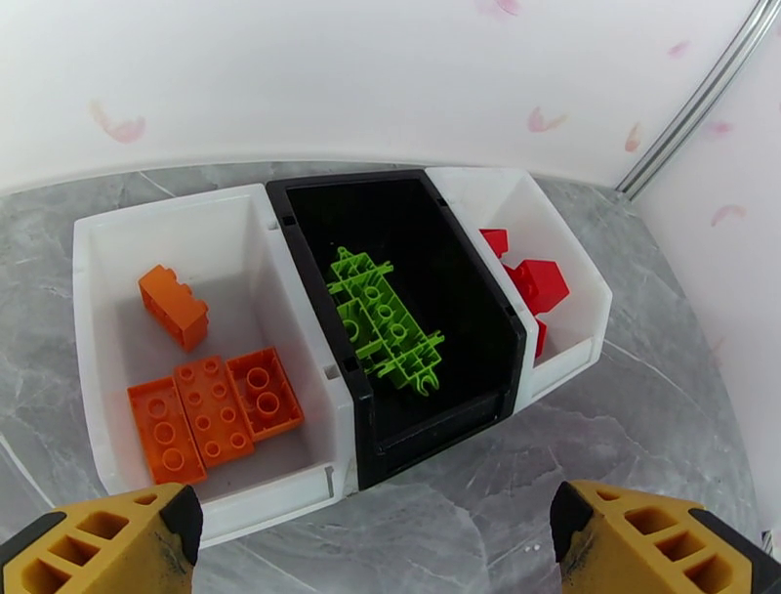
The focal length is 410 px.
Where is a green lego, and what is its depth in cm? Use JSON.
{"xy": [391, 347], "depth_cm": 27.1}
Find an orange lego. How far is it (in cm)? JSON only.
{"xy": [169, 302], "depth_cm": 22.1}
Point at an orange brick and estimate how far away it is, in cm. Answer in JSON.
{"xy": [213, 409], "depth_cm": 21.9}
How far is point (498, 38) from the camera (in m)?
0.33
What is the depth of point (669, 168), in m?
0.55
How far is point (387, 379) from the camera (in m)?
0.27
